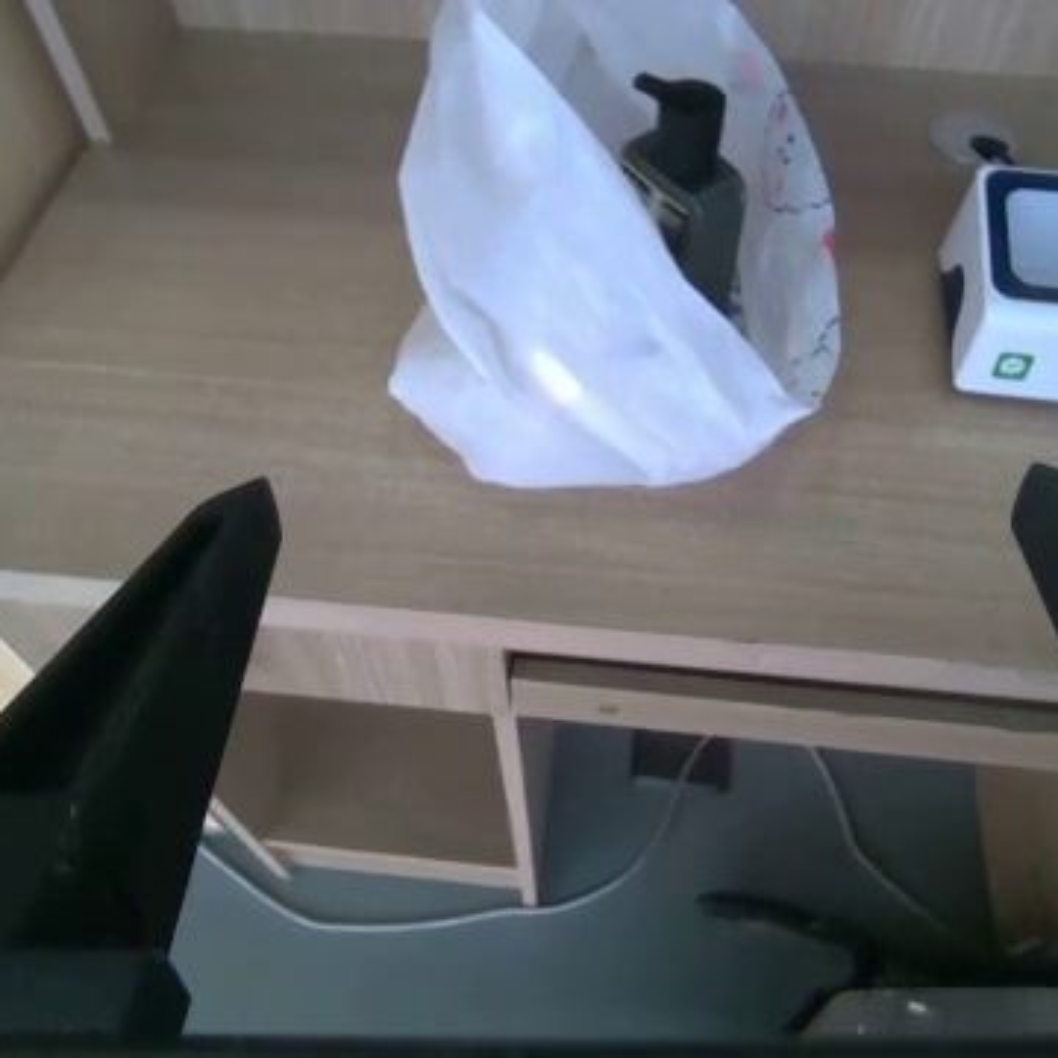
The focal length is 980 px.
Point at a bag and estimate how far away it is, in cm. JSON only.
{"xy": [583, 377], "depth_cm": 43.1}
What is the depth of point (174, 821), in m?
0.10
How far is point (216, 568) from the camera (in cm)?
10.7
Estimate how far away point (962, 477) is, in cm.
47.8
